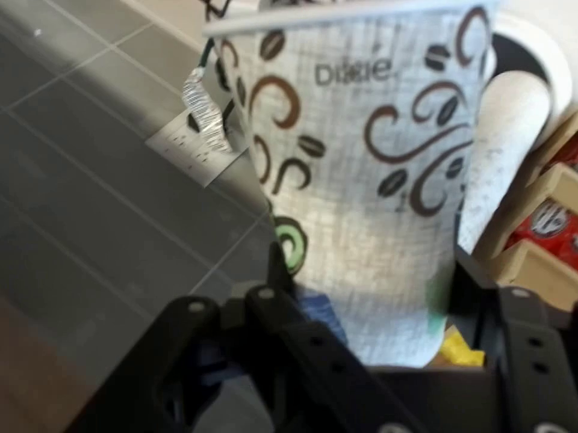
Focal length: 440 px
Q: What distance separates pixel (545, 406) from the camera?
Options: 3 inches | 6 inches
A: 3 inches
Q: quick check: pixel (67, 289) or pixel (158, 95) closer to cam?
Options: pixel (67, 289) | pixel (158, 95)
A: pixel (67, 289)
Q: Compare pixel (502, 300) with pixel (100, 121): which one is closer to the camera?
Options: pixel (502, 300) | pixel (100, 121)
A: pixel (502, 300)
Q: In terms of distance to the camera, which is greater: pixel (331, 275) or pixel (170, 332)?
Options: pixel (331, 275) | pixel (170, 332)
A: pixel (331, 275)
Q: Let me check the distance from pixel (158, 95) to pixel (100, 121).
Options: 4 inches | 8 inches | 3 inches | 14 inches
A: 8 inches
